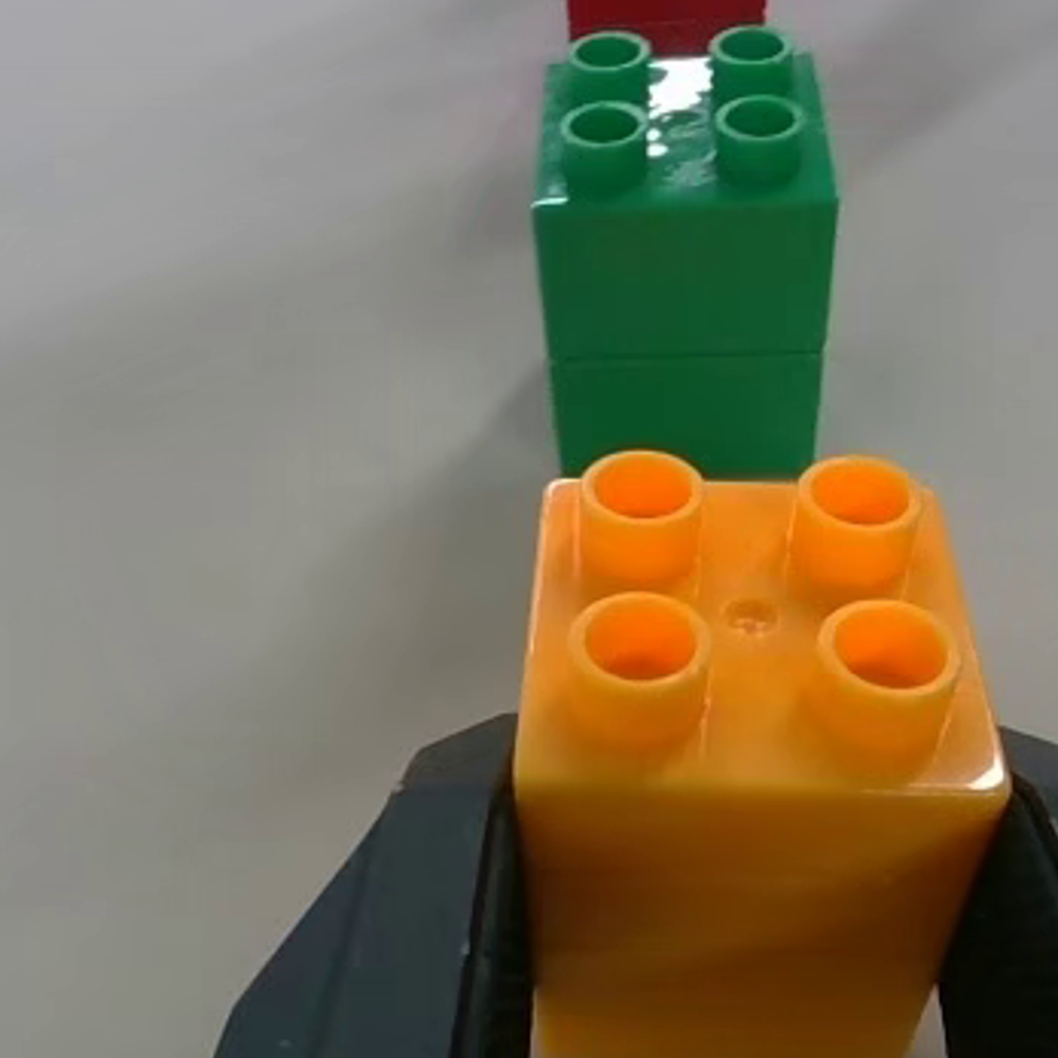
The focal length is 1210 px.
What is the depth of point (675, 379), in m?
0.14
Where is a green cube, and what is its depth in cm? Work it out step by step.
Pixel: (684, 208)
Endpoints: (533, 195), (832, 187)
Apparent span = sqrt((832 - 533)**2 + (195 - 187)**2) = 299 px
Actual span ~ 3.0 cm
Depth = focal length * actual span / apparent span = 1210 * 3.0 / 299 = 12.1 cm
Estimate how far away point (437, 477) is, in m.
0.15
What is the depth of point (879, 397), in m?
0.15
